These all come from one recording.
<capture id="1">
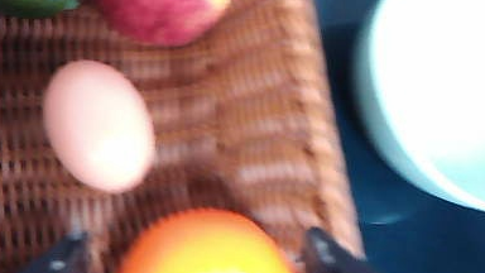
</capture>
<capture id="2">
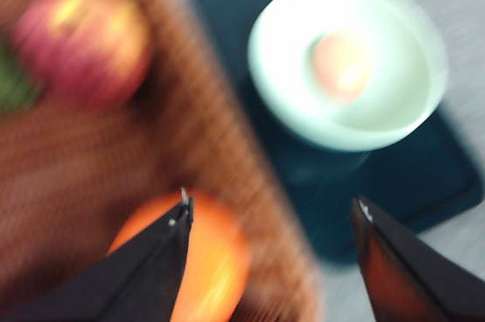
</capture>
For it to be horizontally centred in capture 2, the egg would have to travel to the left.
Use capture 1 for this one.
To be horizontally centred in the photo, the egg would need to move right.
